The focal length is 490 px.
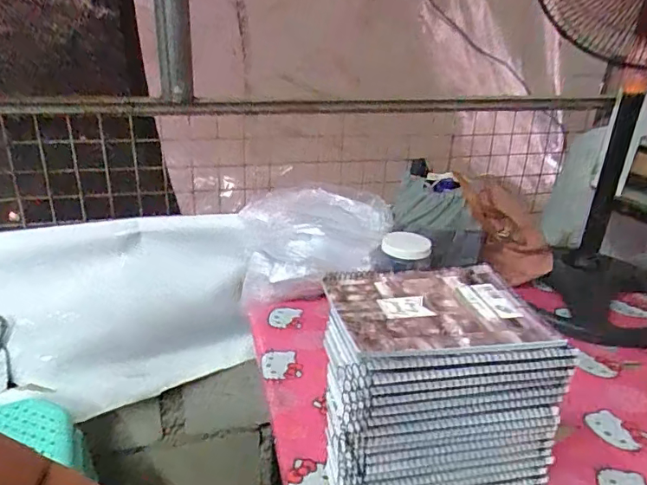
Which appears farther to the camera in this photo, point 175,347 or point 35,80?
point 175,347

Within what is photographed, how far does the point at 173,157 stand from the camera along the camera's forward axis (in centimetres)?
99.2

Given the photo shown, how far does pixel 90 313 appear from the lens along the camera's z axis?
3.338 ft

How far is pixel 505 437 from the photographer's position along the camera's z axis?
47.8cm

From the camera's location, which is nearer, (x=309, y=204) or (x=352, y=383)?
(x=352, y=383)

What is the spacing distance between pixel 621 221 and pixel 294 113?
867 millimetres

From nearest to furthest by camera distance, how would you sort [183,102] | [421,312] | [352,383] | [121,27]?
[352,383] → [421,312] → [183,102] → [121,27]

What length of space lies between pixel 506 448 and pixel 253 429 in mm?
863

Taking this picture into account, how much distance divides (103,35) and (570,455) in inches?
44.75

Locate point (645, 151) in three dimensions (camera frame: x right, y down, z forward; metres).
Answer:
(0.724, -0.206, 1.120)

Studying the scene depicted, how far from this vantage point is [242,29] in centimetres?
126.1

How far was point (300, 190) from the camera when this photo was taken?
107.6 centimetres

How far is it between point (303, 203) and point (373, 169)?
0.628 ft

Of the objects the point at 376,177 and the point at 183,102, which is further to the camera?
the point at 376,177

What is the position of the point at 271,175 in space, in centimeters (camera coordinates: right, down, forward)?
(-11.3, -14.6, 105.9)

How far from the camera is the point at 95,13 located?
39.61 inches

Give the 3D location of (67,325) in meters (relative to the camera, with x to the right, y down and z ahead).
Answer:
(-0.534, 0.172, 1.001)

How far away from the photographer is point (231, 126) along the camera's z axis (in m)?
0.965

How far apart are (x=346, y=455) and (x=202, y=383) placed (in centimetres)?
77.0

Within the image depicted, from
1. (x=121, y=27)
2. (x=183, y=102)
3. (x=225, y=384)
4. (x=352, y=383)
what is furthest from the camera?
(x=225, y=384)

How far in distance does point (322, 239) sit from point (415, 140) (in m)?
0.374

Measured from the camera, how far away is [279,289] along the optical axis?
981 millimetres

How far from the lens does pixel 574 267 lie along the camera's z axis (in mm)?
1087
